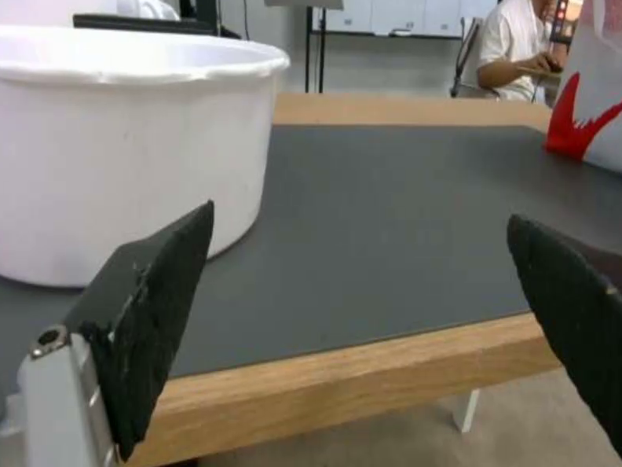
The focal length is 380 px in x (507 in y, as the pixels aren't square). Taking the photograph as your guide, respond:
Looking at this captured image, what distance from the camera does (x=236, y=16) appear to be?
2828mm

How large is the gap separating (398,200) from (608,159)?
0.33 meters

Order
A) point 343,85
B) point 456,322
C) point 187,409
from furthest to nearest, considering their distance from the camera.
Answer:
point 343,85 > point 456,322 > point 187,409

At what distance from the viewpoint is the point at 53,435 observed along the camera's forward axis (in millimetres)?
63

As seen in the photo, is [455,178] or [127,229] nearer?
[127,229]

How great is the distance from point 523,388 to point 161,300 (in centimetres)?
154.0

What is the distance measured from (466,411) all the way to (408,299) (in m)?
1.12

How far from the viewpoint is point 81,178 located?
195 mm

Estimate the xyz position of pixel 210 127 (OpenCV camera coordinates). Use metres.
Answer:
(-0.056, -0.044, 0.214)

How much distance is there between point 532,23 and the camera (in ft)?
6.59

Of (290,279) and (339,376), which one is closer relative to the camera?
(339,376)

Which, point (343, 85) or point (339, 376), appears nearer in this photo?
point (339, 376)

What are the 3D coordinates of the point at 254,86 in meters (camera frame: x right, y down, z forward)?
(-0.033, -0.066, 0.229)

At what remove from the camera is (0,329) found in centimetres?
19.2

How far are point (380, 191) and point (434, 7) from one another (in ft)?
10.18

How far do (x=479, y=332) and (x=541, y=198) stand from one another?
220 mm

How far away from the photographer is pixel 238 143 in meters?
0.24

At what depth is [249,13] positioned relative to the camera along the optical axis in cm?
285.0

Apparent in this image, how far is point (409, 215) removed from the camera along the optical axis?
31.7cm

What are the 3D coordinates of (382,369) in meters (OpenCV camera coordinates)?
(0.035, 0.050, 0.188)

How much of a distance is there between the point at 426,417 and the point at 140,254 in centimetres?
129.4

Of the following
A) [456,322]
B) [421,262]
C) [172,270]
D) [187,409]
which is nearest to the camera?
[172,270]

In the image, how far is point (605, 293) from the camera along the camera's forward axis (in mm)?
79
